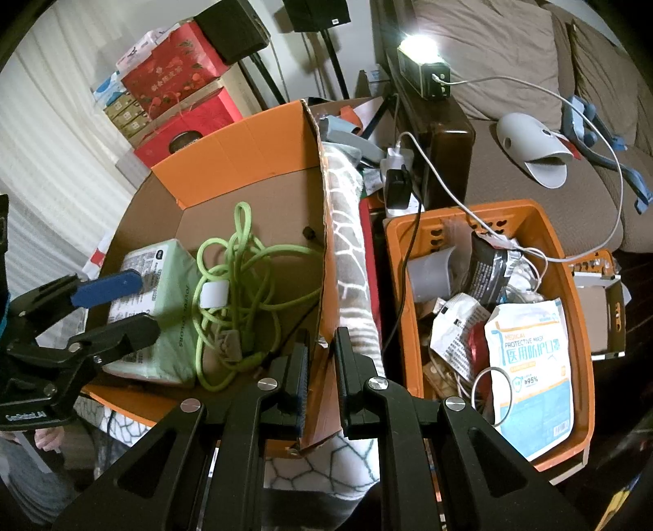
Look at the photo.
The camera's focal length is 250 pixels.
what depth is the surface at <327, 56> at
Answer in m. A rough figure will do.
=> About 0.74 metres.
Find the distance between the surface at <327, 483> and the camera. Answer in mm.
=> Depth: 143 millimetres.
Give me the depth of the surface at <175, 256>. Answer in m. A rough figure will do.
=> About 0.21 metres from the camera.
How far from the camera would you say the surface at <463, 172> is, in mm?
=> Depth: 353 millimetres.
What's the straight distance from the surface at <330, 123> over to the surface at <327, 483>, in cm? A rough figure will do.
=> Just about 72 centimetres.
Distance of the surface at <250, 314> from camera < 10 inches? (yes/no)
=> yes
